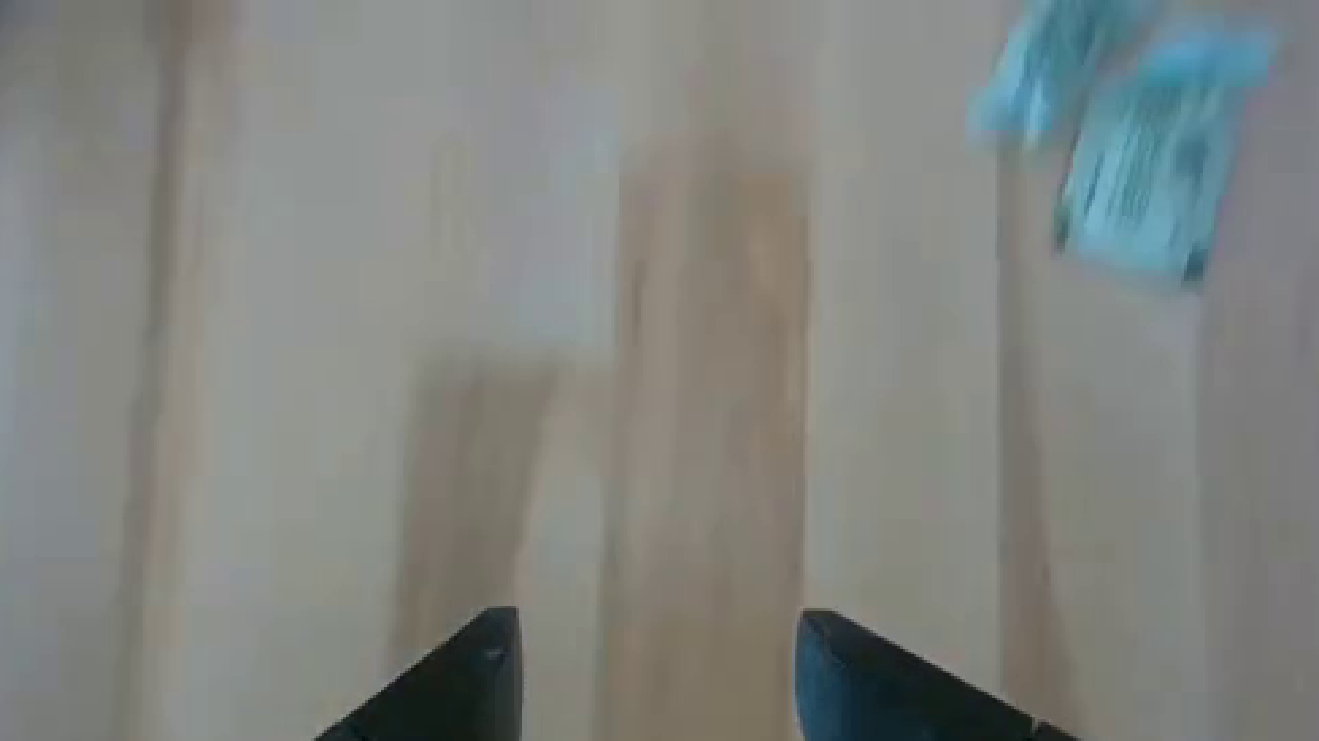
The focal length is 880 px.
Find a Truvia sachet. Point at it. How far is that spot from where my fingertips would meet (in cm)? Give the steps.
Where the fingertips would meet: at (664, 648), depth ≈ 11.0 cm
Truvia sachet: at (1155, 150), depth ≈ 19.7 cm
Forward = object depth − fingertip depth = 19.7 − 11.0 = 8.7 cm
Right of the fingertips ≈ 12.0 cm
Down from the fingertips ≈ -9.8 cm
Total distance = √(forward² + right² + down²) = √(8.7² + 12.0² + (-9.8)²) = 17.8 cm
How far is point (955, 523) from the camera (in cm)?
19.0
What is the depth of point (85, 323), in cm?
18.7
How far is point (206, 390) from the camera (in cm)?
18.7
